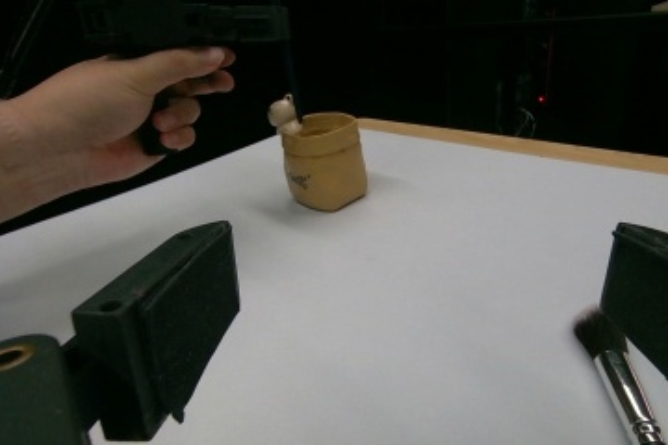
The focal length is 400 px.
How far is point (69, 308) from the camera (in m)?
0.301
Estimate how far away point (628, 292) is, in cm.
8.2
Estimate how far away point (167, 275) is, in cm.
6.7
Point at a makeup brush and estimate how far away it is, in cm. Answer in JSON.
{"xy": [602, 338], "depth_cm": 19.8}
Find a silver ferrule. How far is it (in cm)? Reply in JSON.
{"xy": [611, 362], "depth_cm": 18.7}
